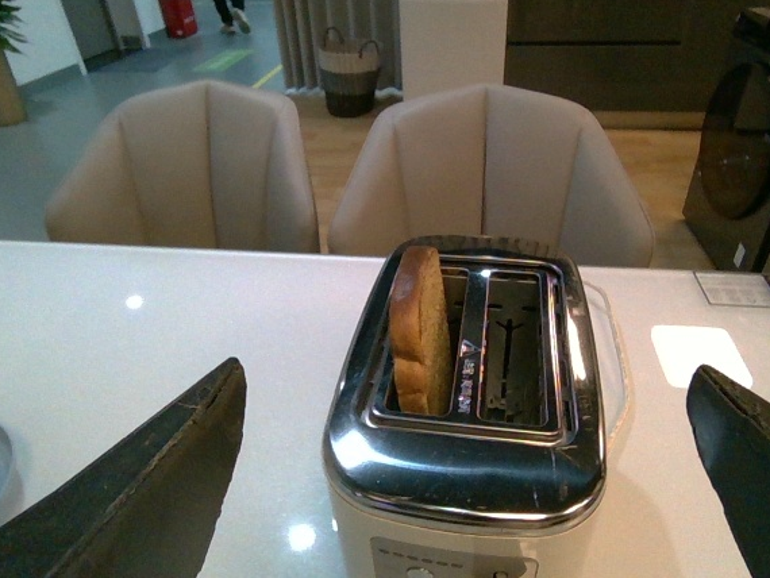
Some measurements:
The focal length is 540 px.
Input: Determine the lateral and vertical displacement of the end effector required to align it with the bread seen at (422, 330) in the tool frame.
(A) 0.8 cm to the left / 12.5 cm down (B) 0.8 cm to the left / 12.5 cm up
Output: A
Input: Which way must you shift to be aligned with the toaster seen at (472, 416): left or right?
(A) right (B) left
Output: A
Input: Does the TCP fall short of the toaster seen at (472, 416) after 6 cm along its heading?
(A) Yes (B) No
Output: A
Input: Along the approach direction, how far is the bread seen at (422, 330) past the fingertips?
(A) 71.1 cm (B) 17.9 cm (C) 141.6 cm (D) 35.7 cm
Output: B
